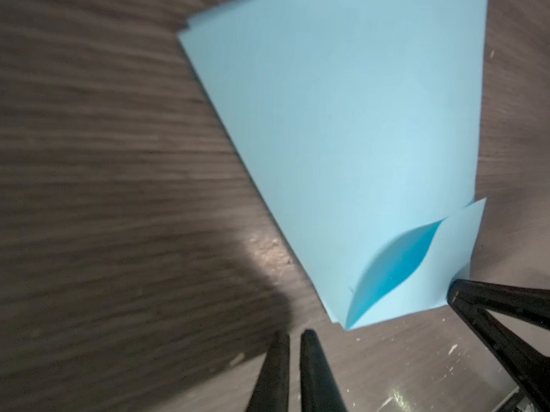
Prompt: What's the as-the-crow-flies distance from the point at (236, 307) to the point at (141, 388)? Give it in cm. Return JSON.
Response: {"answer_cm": 3.4}

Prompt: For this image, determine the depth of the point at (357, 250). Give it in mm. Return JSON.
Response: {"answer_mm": 103}

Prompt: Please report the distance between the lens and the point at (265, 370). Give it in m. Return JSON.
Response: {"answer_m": 0.074}

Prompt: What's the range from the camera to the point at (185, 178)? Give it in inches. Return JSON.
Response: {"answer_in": 2.6}

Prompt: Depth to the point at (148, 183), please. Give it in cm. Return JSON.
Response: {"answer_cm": 6.3}

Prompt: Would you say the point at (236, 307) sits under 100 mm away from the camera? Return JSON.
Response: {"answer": true}

